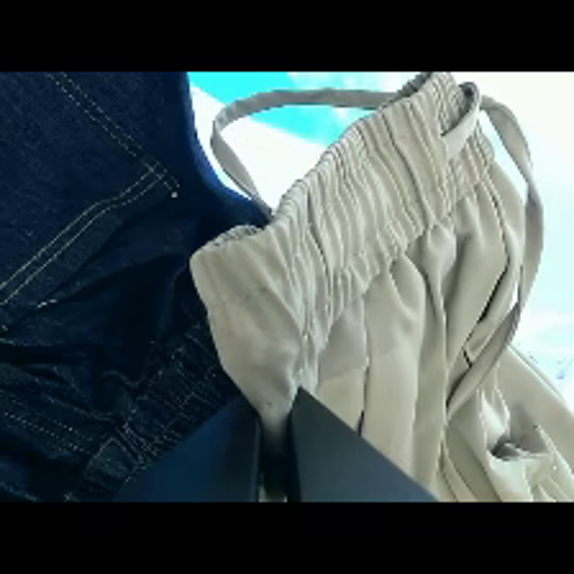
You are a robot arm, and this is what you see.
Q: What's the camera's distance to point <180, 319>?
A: Roughly 32.9 centimeters.
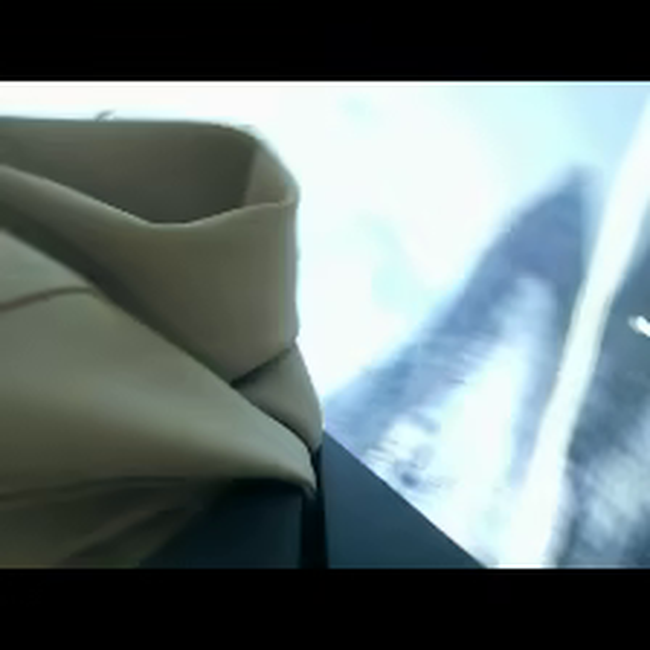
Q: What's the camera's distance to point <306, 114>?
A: Roughly 33.7 centimeters.
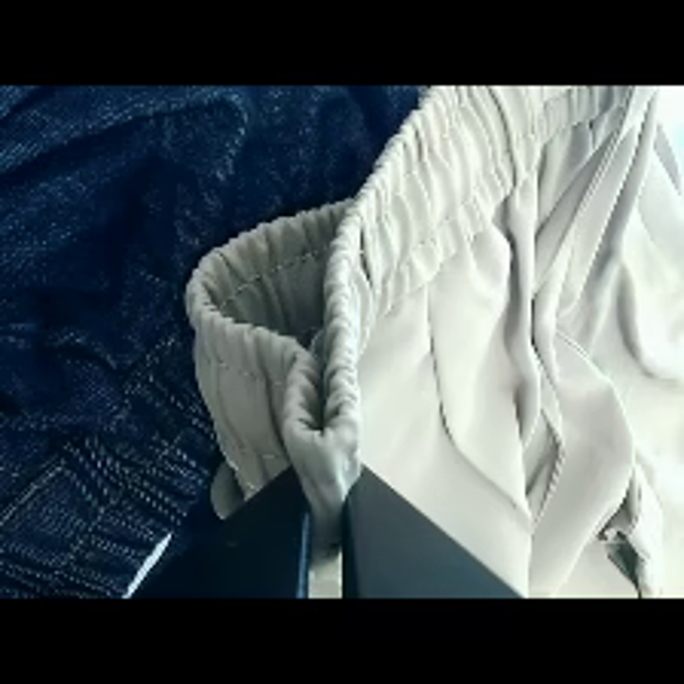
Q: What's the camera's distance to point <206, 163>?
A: Roughly 19.1 centimeters.
